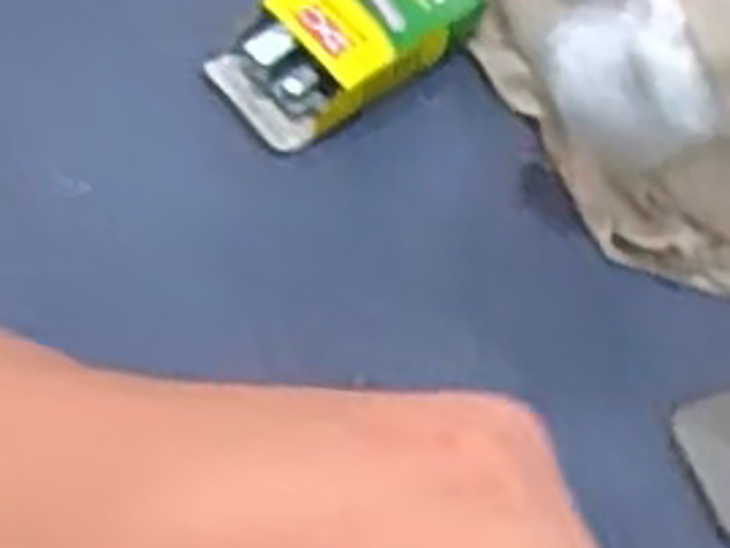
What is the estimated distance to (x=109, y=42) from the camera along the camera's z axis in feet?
3.312

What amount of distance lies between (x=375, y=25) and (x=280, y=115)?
0.073 meters

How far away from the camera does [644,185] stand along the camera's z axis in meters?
0.984

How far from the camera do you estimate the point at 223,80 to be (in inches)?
39.20

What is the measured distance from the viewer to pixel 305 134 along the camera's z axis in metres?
0.990

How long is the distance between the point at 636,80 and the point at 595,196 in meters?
0.103

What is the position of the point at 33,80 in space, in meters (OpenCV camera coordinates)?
(-0.194, -0.114, 1.008)

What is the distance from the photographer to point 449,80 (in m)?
1.005

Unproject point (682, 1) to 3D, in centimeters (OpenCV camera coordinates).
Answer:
(15.7, -13.6, 88.6)

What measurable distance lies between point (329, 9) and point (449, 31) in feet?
0.237

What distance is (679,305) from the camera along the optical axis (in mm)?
963

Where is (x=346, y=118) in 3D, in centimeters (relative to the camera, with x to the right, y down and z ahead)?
(-1.1, -8.8, 98.8)

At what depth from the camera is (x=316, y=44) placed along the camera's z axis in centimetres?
97.8

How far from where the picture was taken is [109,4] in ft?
3.324

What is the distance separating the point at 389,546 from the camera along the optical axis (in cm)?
23.6
